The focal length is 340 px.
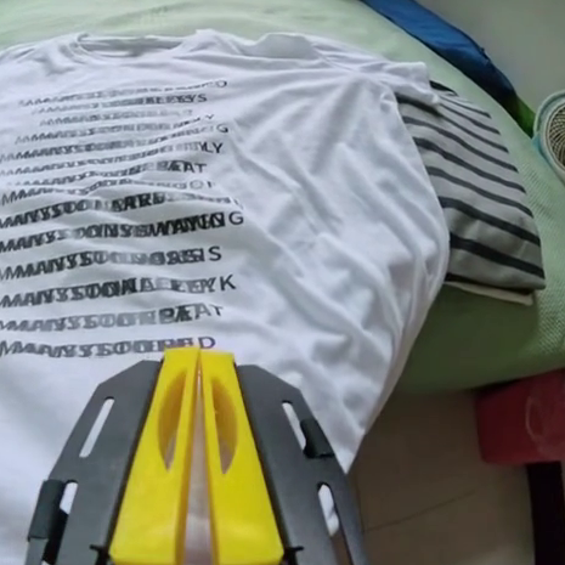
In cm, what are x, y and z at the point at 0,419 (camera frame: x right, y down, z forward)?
(-17.6, 7.8, 15.1)

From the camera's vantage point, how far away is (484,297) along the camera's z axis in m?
0.350

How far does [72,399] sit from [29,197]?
0.183 m

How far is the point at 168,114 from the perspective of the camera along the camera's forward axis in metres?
0.347

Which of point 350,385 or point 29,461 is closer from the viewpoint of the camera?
point 29,461

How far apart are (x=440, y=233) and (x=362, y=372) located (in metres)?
0.140

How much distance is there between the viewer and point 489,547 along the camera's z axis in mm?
680

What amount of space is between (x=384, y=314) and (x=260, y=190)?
0.147 m

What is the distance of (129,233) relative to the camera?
0.808 feet

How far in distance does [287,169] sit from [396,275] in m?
0.139

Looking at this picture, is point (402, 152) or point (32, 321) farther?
point (402, 152)

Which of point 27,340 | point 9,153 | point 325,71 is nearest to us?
point 27,340

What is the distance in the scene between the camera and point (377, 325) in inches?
9.59

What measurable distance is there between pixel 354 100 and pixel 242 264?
24.7 centimetres

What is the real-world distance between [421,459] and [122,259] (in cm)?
82.8

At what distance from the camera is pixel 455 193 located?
31.1cm

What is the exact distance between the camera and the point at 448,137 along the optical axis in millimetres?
362

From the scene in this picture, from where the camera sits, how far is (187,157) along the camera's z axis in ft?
0.993

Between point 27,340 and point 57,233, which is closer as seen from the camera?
point 27,340

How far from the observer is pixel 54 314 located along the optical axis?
19.9 cm

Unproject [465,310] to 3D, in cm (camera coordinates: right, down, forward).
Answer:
(19.4, 2.0, 33.9)

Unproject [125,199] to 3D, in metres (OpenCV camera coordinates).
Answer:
(-0.122, -0.071, 0.255)

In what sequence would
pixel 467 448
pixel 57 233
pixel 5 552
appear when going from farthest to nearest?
pixel 467 448 → pixel 57 233 → pixel 5 552
